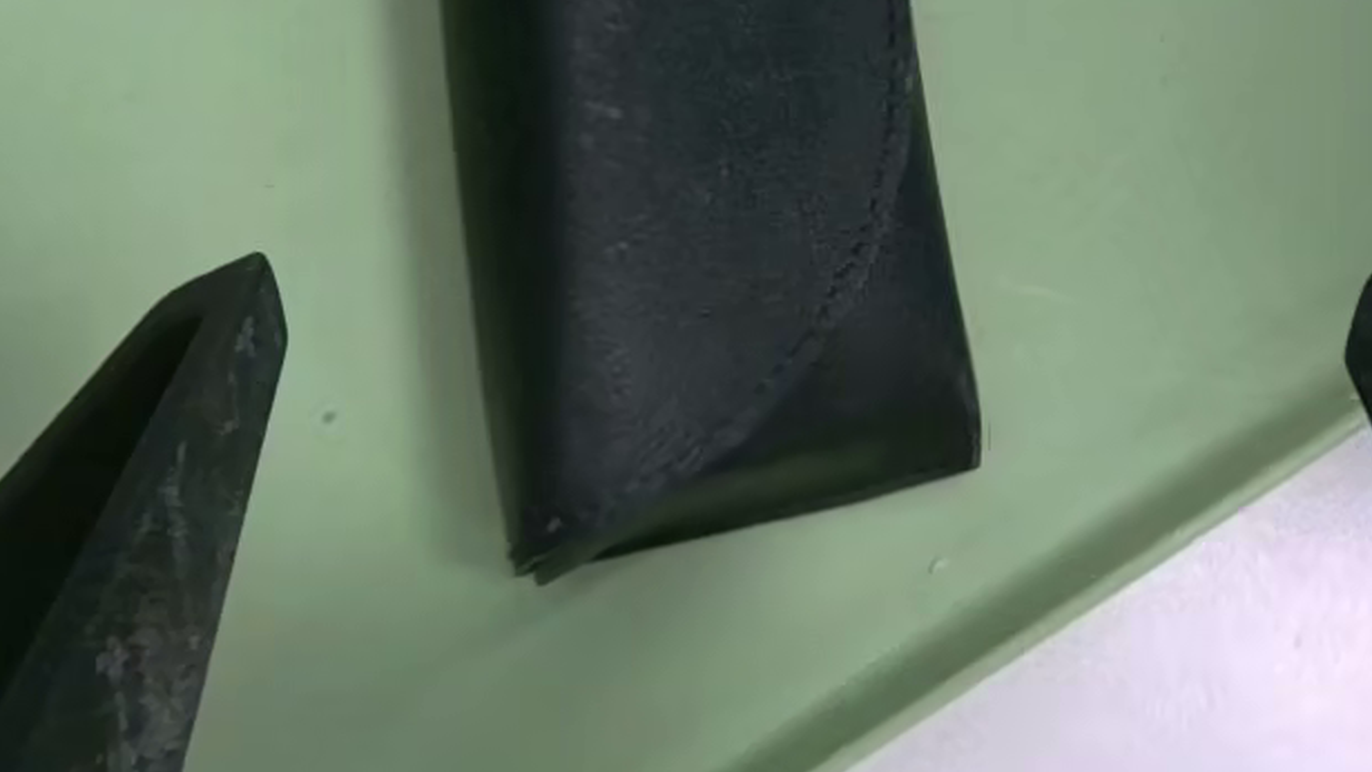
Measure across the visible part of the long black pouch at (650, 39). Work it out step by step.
Real size ≈ 6.5 cm
Edges: (448, 67), (910, 4)
Size in the image = √((910 - 448)² + (67 - 4)²) = 466 px
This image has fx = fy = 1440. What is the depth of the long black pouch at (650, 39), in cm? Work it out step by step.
Depth = focal length · real size / size in the image = 1440 · 6.5 / 466 = 20.1 cm
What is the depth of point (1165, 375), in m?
0.227
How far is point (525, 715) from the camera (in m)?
0.221
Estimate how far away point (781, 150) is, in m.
0.194
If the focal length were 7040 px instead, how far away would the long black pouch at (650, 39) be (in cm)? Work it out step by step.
Depth = focal length · real size / size in the image = 7040 · 6.5 / 466 = 98.2 cm
